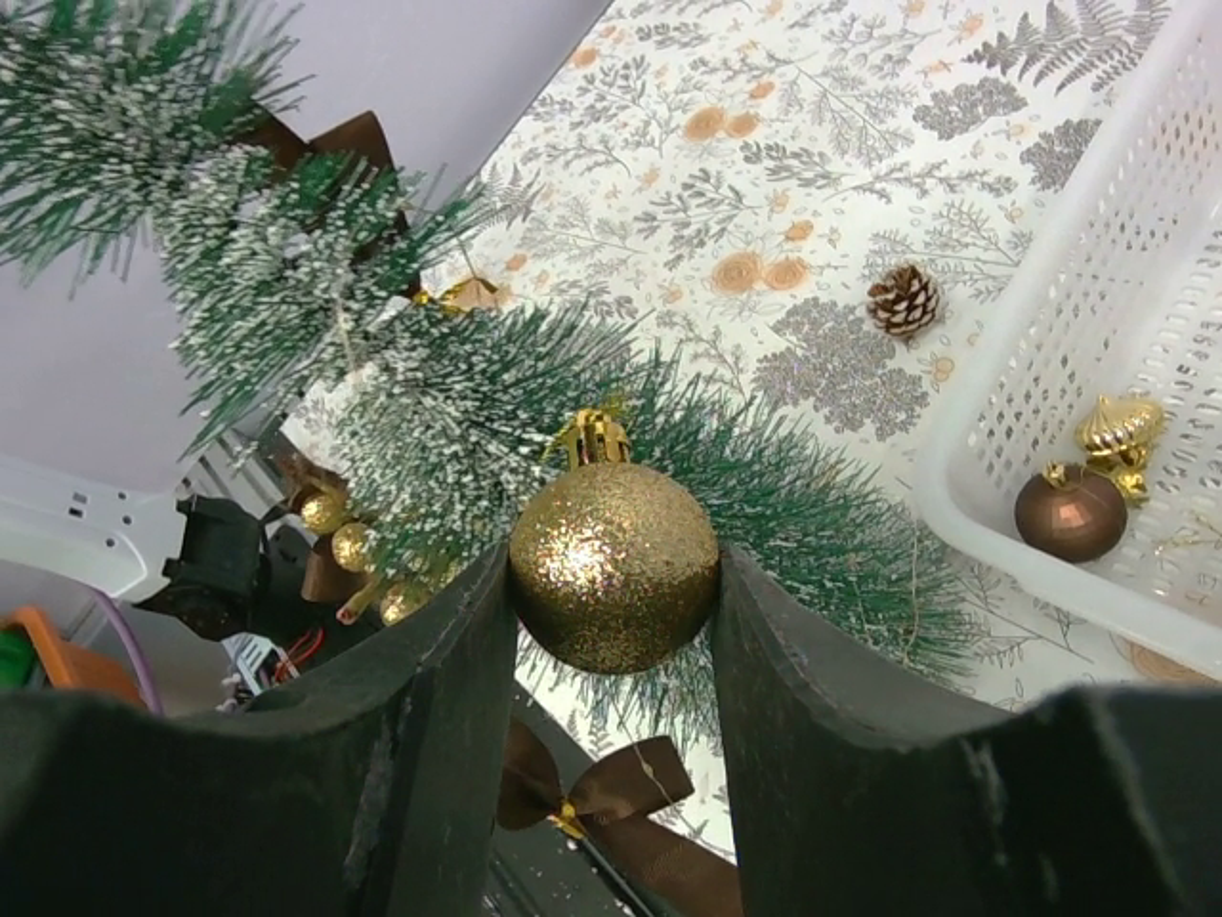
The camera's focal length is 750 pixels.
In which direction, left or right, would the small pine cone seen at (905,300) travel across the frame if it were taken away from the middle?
Right

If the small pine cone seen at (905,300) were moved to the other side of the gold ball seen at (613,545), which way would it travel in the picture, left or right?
Left

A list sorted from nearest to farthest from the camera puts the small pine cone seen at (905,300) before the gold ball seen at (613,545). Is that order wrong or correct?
Wrong

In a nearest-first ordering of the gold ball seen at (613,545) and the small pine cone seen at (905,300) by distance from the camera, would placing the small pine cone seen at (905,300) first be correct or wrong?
Wrong

